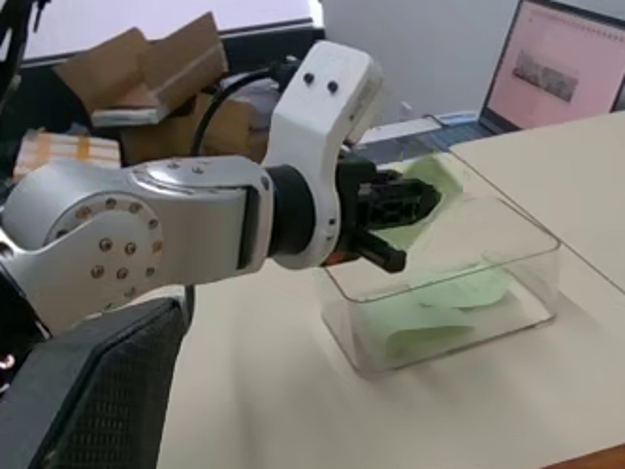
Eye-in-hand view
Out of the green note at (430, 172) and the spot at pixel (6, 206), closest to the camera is the spot at pixel (6, 206).
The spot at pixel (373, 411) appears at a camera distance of 0.429 metres.
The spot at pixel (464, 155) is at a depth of 0.788 metres.
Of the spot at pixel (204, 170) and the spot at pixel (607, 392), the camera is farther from the spot at pixel (607, 392).
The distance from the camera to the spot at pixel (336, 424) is 0.423 metres.
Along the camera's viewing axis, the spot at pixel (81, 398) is 0.071 metres out.
